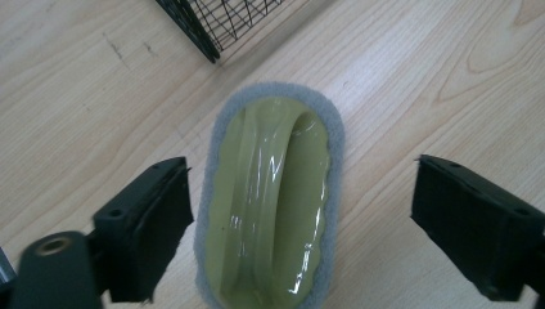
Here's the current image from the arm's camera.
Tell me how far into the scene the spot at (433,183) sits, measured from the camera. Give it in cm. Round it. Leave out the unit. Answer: 9
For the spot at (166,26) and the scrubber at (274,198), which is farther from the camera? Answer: spot at (166,26)
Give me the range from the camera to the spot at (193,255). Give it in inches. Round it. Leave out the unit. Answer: 7
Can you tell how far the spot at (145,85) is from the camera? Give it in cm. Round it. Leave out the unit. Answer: 21
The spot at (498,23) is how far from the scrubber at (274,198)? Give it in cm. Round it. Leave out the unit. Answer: 19
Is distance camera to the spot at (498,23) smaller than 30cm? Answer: Yep
